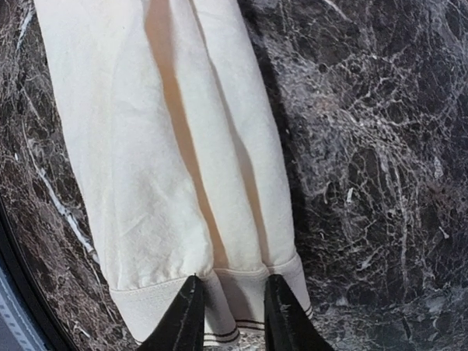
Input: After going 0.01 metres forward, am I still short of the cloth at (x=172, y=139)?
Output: yes
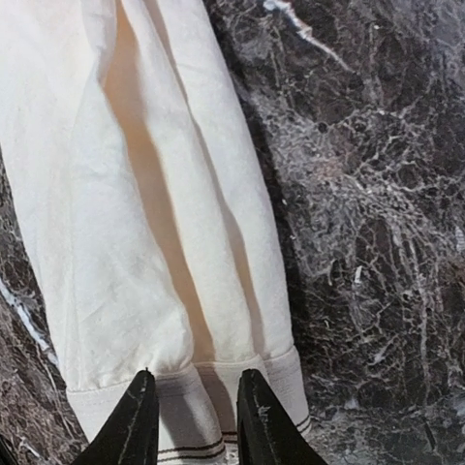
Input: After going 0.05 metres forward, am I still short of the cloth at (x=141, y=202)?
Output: no
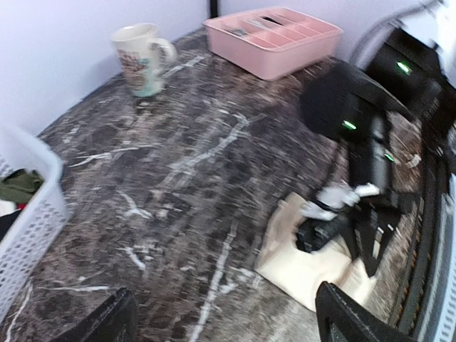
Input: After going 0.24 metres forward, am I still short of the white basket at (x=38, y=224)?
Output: no
